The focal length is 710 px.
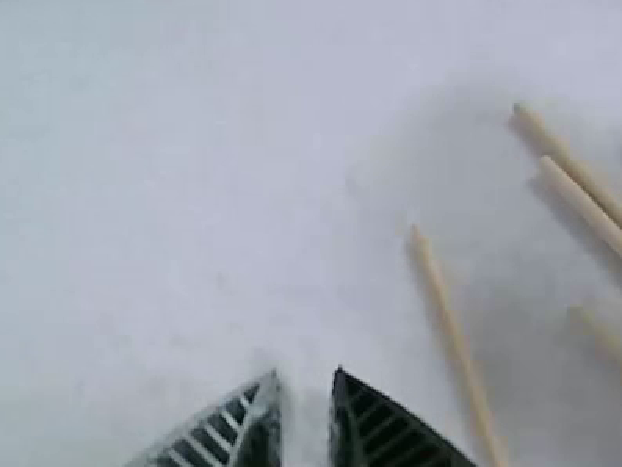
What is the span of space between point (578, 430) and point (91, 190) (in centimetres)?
21.7

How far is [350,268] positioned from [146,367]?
0.080 metres

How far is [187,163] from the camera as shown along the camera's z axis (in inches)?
11.81

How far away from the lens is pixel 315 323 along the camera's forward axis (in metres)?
0.239

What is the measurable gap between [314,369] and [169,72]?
0.570 ft

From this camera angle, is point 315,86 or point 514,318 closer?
point 514,318

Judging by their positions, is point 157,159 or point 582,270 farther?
point 157,159

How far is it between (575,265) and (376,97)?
0.355 feet

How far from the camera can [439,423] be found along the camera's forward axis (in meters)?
0.207

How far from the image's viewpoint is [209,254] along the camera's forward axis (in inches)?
10.60

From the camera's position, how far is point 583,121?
0.821 feet

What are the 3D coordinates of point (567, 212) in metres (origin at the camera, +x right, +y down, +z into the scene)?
(0.085, -0.007, 0.233)

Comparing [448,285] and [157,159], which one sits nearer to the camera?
[448,285]

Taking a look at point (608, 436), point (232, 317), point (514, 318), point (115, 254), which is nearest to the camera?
point (608, 436)

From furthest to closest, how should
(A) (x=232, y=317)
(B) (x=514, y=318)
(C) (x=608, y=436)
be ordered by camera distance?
1. (A) (x=232, y=317)
2. (B) (x=514, y=318)
3. (C) (x=608, y=436)

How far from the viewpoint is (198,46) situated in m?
0.340

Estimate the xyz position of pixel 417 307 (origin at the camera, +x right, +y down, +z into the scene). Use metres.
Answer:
(0.035, 0.024, 0.230)

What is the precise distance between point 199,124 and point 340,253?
100 millimetres

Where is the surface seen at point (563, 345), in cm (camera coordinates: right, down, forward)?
(7.5, 3.3, 20.9)

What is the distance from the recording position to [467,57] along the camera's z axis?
28.4cm

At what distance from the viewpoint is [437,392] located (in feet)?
0.698

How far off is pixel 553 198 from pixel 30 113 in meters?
0.251

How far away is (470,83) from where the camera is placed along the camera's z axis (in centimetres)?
27.6
